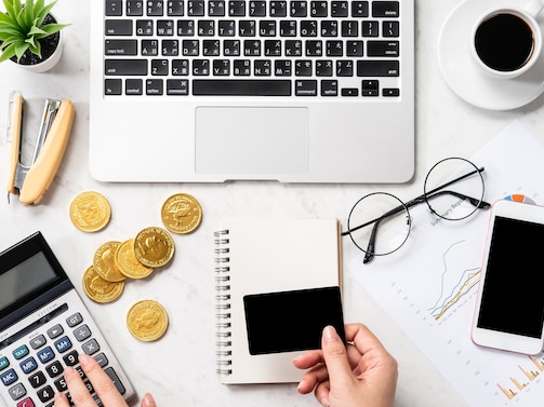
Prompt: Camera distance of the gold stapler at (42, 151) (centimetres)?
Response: Somewhere near 95.1 centimetres.

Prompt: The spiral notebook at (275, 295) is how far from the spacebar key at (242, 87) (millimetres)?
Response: I'd say 196 millimetres.

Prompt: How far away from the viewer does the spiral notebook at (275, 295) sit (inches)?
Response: 36.2 inches.

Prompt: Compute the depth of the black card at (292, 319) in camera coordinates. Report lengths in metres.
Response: It's 0.917 metres away.

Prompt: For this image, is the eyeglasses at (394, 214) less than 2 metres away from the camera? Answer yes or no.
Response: yes

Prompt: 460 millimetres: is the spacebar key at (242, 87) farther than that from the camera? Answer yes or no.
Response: yes

